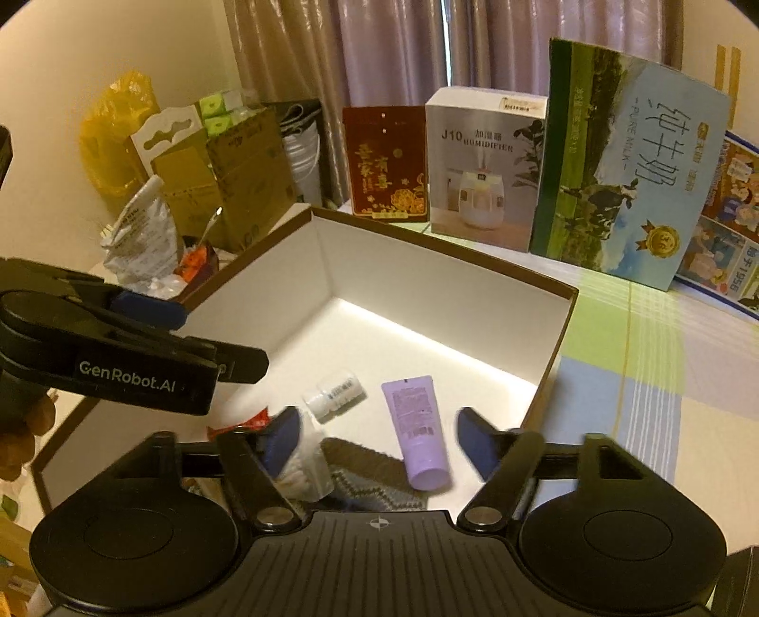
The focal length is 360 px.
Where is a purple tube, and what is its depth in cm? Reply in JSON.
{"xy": [417, 427], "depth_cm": 24.9}
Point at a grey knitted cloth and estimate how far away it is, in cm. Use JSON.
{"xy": [374, 479], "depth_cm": 23.1}
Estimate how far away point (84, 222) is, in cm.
101.6
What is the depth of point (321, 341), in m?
0.356
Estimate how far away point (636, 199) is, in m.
0.291
